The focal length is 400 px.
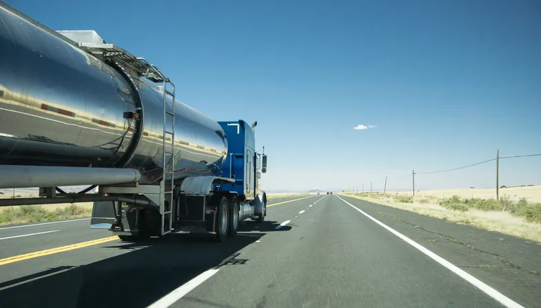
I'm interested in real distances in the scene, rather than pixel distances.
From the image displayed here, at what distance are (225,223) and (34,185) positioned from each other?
6678 millimetres

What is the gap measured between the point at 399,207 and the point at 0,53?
35889 millimetres

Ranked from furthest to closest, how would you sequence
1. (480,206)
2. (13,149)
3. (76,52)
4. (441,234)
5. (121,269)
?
1. (480,206)
2. (441,234)
3. (121,269)
4. (76,52)
5. (13,149)

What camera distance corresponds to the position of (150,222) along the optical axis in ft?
32.1

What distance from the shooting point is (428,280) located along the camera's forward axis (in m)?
6.18

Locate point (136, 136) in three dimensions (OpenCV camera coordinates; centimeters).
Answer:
(-236, -31, 705)

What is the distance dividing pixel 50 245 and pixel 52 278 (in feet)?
12.8

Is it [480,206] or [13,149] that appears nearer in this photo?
[13,149]

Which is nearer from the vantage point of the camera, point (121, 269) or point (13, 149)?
point (13, 149)

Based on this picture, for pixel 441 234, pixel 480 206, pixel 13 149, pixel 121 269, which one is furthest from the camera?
pixel 480 206

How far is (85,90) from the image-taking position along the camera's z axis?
18.2 feet

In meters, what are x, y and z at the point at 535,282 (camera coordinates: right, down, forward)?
(4.00, 1.93, 6.06)

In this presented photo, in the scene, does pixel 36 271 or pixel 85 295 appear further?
pixel 36 271

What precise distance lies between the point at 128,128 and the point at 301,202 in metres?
41.4

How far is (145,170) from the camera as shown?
7707 mm

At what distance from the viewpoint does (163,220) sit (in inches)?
304

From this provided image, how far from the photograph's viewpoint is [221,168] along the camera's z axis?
12344 millimetres

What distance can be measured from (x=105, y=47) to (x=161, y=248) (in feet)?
16.0

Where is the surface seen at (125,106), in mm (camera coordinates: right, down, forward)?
(-2398, -792, 6629)

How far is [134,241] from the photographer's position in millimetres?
10406

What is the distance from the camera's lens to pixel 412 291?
5500mm

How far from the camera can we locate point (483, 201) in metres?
41.1

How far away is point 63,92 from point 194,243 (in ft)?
20.1
